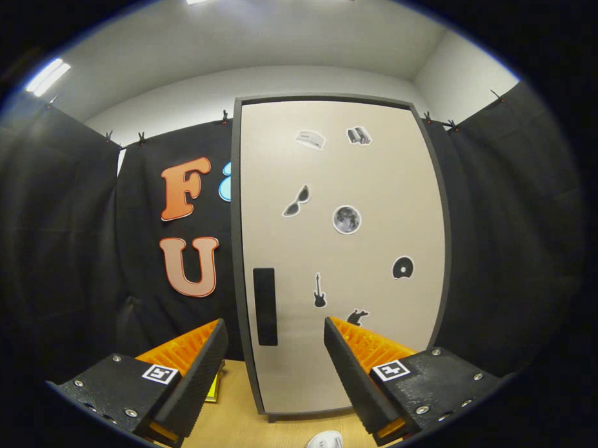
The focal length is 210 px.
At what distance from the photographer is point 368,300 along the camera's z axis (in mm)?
302

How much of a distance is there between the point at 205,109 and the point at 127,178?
66.3 centimetres

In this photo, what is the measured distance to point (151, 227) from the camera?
0.85 m

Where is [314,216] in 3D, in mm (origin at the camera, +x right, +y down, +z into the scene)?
(23, -13, 313)

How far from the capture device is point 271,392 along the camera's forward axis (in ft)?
0.93

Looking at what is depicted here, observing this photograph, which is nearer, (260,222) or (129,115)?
(260,222)

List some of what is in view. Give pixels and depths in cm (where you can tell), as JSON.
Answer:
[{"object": "wooden floor", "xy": [239, 425]}, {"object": "white shoe", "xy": [325, 445]}, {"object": "black handle", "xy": [265, 307], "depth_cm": 29.8}, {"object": "shoe cabinet", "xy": [342, 251], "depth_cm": 30.9}]

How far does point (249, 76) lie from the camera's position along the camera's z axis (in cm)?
113.7

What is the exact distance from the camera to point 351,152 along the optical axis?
0.32 meters

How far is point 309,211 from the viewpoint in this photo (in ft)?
1.03

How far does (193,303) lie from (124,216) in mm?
622

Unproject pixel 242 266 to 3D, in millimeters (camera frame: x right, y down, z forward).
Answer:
(-85, 74, 305)

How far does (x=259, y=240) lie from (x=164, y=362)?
0.25 m

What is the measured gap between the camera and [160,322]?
2.613 ft

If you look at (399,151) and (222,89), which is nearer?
(399,151)

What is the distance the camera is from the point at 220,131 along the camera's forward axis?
2.942 ft

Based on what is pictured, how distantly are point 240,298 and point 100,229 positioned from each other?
0.98 m

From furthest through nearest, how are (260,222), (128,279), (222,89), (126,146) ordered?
(222,89)
(126,146)
(128,279)
(260,222)
